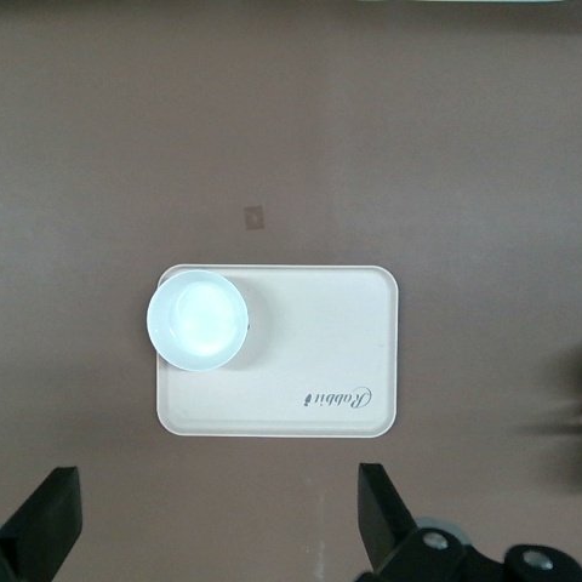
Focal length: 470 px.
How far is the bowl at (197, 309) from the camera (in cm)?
56.8
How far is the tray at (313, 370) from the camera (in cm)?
60.5
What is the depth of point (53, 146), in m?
0.60
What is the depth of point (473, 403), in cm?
60.3
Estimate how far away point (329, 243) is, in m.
0.60
